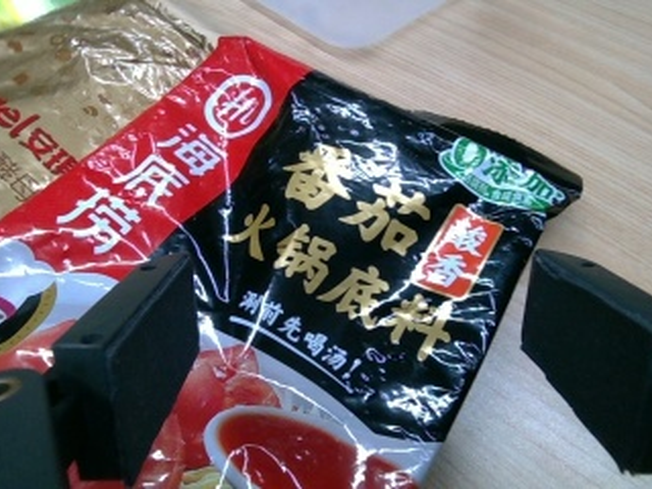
The gold packet at pixel (5, 113) has a depth from the camera of 6.0 inches.
Pixel (322, 231) appears at a camera distance of 5.2 inches.
Between pixel (147, 133) and the gold packet at pixel (5, 113), the distance is 2.0 inches.
Pixel (602, 412) is at a depth of 2.9 inches.
From the look of it, pixel (396, 398) is 4.4 inches from the camera.
The distance between the lens and pixel (382, 72) is 8.7 inches.
Pixel (147, 133) appears at a camera distance of 6.0 inches.
The straight-line distance between pixel (17, 164) and pixel (322, 231) is 4.0 inches.
